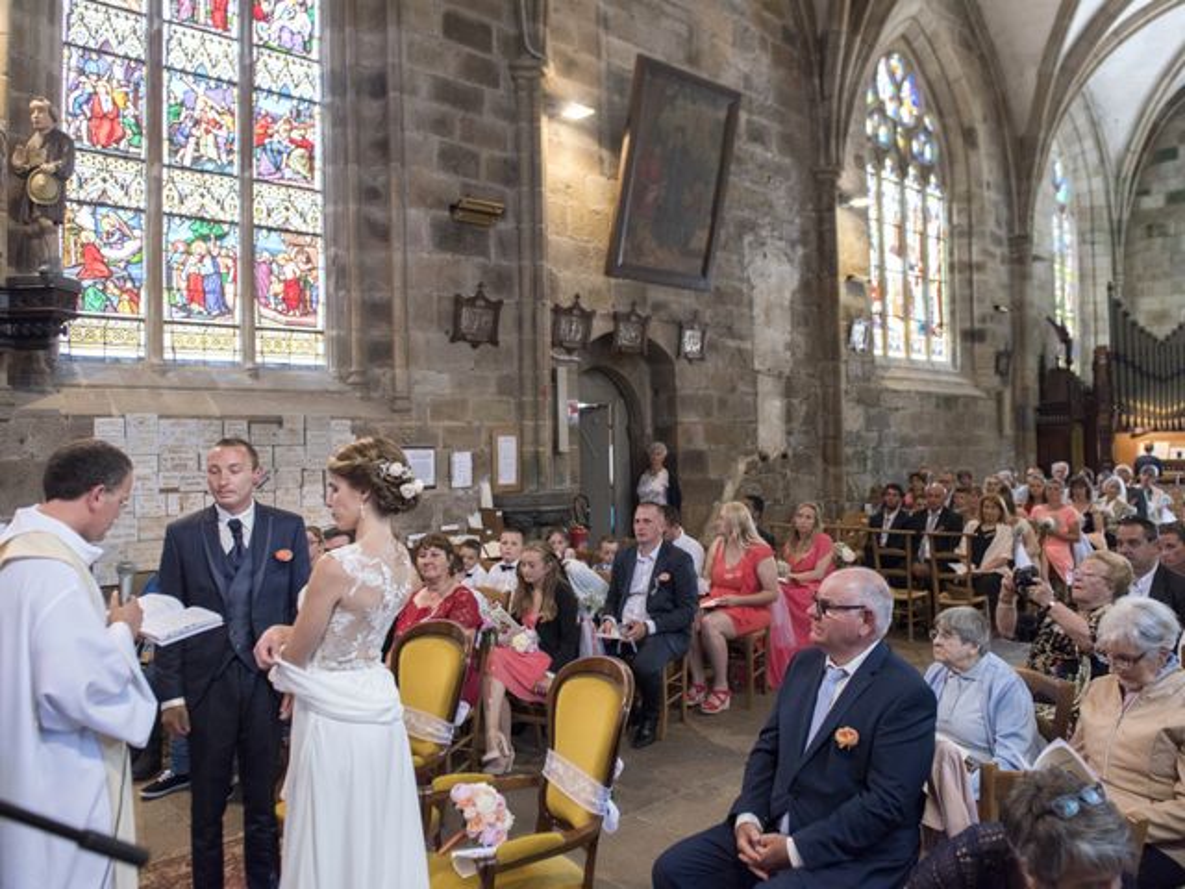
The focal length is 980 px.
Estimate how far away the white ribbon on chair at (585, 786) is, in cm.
305.7
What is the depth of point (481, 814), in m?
2.730
